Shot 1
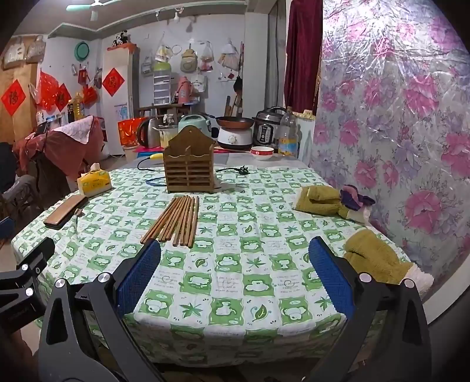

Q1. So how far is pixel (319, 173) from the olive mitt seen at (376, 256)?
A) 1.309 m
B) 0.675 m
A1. B

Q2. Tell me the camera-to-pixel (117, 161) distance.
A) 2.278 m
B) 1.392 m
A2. A

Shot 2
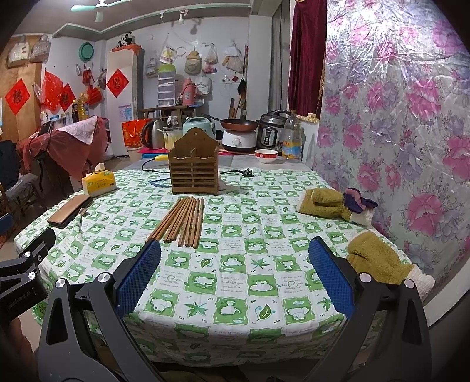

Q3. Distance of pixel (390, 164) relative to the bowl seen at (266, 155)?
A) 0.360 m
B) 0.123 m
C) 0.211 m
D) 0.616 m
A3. D

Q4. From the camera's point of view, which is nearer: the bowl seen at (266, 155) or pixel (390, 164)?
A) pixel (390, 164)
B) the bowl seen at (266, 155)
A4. A

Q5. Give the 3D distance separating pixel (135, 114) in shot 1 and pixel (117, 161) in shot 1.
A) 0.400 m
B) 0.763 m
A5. B

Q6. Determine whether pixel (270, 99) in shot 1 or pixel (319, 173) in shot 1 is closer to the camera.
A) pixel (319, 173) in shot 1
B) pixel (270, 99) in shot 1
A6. A

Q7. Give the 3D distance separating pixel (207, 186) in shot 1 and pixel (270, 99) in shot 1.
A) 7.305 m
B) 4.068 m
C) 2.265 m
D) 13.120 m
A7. C

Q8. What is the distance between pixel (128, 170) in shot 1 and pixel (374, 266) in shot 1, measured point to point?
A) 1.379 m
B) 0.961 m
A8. B

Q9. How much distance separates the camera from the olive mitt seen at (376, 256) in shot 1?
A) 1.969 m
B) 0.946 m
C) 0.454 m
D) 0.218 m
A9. D

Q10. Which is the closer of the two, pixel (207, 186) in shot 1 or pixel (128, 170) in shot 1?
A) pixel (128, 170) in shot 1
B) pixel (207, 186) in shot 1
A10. B

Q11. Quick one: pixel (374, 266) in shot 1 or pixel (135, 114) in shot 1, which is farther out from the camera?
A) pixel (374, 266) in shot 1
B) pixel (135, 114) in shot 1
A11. B

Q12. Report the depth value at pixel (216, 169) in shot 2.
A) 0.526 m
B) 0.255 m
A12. A

